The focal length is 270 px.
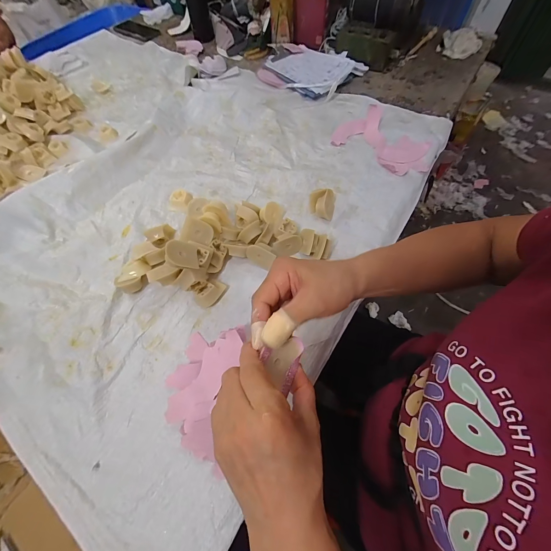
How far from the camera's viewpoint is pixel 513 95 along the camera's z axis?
1801mm

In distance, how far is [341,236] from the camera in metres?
0.48

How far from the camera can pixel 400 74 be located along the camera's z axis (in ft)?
2.40

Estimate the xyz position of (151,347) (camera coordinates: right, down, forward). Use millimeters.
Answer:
(-187, 109, 402)

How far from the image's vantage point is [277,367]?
24.1cm

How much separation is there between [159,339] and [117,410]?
10.3 centimetres

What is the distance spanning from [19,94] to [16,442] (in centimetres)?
72.5

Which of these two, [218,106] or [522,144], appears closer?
[218,106]

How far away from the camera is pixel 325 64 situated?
72.8cm

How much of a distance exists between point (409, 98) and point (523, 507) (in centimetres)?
80.2

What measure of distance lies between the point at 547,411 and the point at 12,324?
61.6cm

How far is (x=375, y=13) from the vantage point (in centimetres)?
69.1

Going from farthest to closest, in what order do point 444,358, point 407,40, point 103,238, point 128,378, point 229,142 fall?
point 407,40 → point 229,142 → point 103,238 → point 128,378 → point 444,358

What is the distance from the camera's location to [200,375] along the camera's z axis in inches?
13.43

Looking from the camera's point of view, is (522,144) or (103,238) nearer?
(103,238)

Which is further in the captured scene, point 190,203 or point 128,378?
point 190,203

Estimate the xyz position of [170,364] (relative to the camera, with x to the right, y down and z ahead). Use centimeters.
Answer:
(-15.1, 12.7, 38.5)

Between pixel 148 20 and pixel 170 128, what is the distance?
2.253 ft

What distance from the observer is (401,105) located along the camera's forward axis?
2.177ft

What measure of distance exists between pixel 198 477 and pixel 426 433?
0.860 feet

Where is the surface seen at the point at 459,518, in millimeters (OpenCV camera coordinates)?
(119, 157, 173)

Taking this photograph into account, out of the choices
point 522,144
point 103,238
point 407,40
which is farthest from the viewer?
point 522,144

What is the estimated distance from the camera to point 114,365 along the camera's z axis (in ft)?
1.27
